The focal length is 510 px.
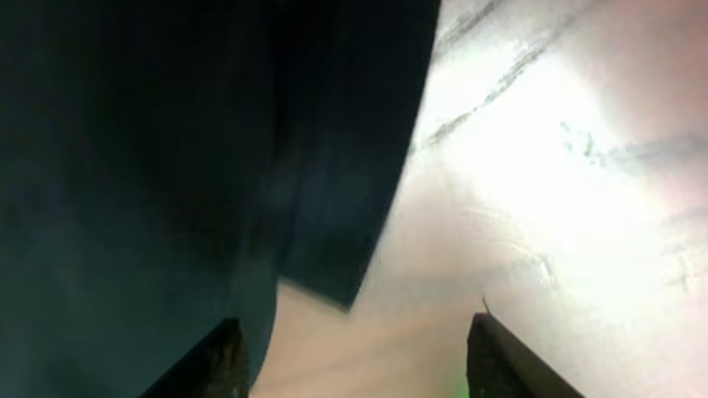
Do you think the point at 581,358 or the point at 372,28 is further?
the point at 581,358

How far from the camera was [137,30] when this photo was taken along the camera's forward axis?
0.109 metres

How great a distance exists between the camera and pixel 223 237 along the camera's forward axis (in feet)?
0.496

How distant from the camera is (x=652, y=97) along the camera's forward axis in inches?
4.53

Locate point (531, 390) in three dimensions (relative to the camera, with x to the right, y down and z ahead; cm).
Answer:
(2.3, 2.5, 6.8)

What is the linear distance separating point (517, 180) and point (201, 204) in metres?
0.086

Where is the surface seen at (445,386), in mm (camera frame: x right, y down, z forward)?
(36, 74, 206)

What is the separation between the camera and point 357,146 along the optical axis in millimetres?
129

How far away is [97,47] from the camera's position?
0.367 ft

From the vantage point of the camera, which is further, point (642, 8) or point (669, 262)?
point (669, 262)

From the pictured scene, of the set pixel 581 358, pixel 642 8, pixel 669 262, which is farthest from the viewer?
pixel 581 358

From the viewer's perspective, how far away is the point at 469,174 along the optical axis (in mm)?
132

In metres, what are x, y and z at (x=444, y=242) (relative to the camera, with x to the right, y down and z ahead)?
(0.026, 0.012, 0.149)

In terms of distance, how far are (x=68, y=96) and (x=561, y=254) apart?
14.0cm

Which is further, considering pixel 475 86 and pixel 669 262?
pixel 669 262

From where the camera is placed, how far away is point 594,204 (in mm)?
138

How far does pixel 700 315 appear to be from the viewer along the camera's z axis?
17.0cm

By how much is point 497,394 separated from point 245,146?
0.280ft

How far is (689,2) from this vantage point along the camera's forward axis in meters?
0.100

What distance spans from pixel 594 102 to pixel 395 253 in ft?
0.225

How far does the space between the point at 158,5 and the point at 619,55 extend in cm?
9.9

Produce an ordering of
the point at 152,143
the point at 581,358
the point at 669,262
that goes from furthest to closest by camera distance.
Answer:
the point at 581,358 → the point at 669,262 → the point at 152,143

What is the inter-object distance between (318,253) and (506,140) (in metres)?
0.065
